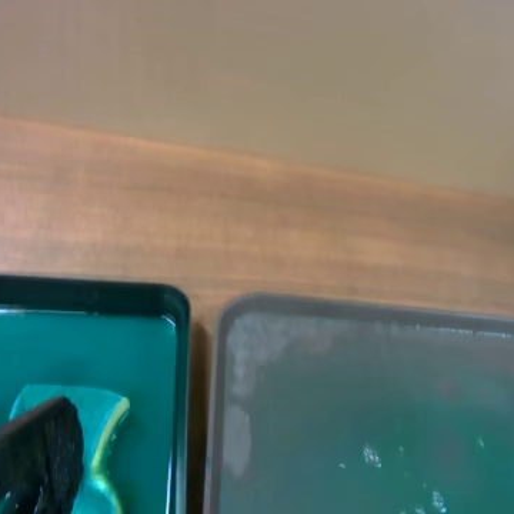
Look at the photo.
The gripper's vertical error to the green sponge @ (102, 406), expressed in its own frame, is 157 mm down.
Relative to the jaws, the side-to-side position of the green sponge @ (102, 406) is 144 mm to the left.
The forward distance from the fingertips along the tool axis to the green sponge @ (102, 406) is 167 mm.
